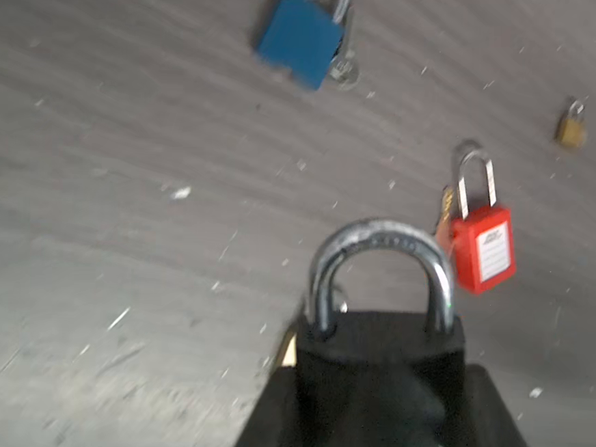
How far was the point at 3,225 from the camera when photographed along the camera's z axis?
0.208 metres

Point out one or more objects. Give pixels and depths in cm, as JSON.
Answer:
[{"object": "black padlock", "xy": [376, 358], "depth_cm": 8.7}]

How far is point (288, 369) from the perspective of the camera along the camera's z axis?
0.097 metres

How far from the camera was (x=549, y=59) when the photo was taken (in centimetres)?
31.8

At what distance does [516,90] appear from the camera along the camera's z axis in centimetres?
30.9

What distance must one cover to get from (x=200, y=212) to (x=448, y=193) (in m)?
0.160

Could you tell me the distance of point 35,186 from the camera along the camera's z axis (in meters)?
0.209

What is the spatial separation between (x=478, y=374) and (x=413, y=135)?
0.208 m

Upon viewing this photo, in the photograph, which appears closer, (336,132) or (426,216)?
(336,132)

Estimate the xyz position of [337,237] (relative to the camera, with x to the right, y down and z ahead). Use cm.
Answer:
(0.8, 0.2, 8.6)

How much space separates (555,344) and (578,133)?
166 mm

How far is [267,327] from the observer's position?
10.43 inches

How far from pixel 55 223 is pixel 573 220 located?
0.365 metres

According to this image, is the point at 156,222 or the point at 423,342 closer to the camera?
the point at 423,342

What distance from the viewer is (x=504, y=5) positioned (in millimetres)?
288

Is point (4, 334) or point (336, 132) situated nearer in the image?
point (4, 334)

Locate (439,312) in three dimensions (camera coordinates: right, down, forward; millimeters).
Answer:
(28, 16, 88)

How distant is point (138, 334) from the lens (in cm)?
23.9
